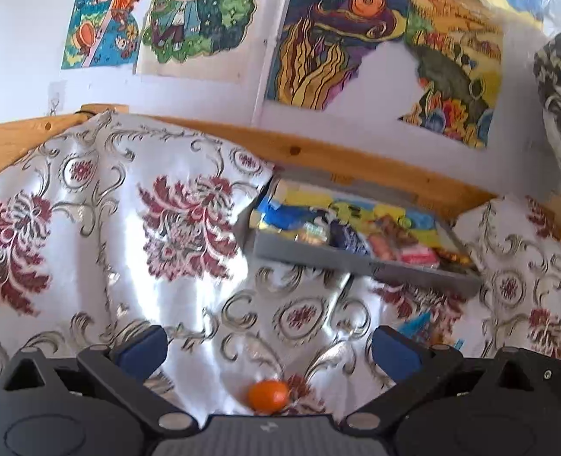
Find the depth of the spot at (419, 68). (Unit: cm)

Roughly 60.3 cm.

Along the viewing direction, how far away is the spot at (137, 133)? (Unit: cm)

About 45.4 cm from the camera.

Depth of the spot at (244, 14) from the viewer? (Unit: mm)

Approximately 586 mm.

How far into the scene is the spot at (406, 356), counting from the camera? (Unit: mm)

100 mm.

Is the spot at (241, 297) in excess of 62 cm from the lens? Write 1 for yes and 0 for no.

0

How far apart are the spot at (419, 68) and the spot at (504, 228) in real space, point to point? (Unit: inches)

Looks like 15.2 in.

